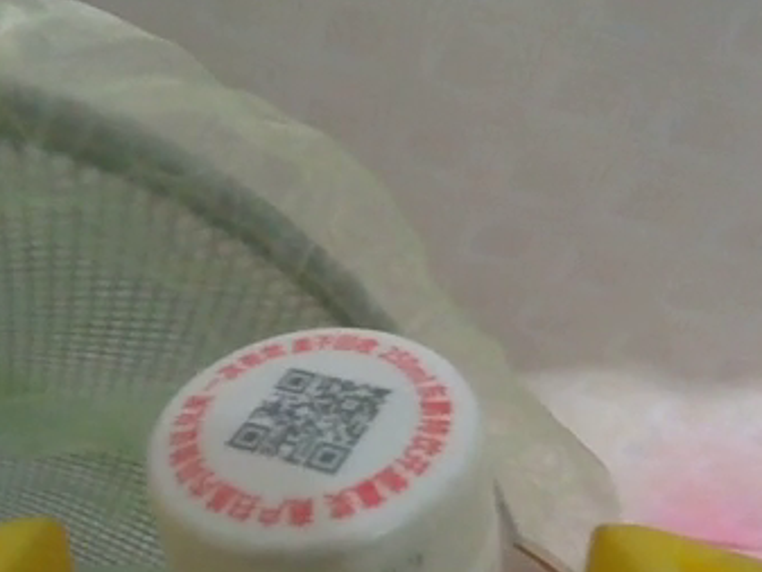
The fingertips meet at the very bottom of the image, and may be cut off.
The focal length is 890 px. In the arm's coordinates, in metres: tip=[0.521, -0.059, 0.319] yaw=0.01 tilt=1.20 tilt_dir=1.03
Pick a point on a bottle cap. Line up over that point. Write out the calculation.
Bottle cap: at (319, 487)
Going straight down, the gripper lands at: (329, 568)
Error right in the picture ≈ -0.013 m
Error up in the picture ≈ 0.005 m
Picture right, in the arm's axes = (cos(yaw), sin(yaw)) = (cos(0.01), sin(0.01)) = (1.000, 0.010)
Picture up, in the arm's axes = (-sin(yaw), cos(yaw)) = (-0.010, 1.000)
Move = error right × picture right + error up × picture up = -0.013 × (1.000, 0.010) + 0.005 × (-0.010, 1.000) = (-0.013, 0.005) m
Target = tip + move = (0.521, -0.059) + (-0.013, 0.005) = (0.508, -0.054) m
Distance to move = √((-0.013)² + 0.005²) = 0.014 m
Lined up to begin with (within 0.02 m)? 0.014 < 0.02, so yes
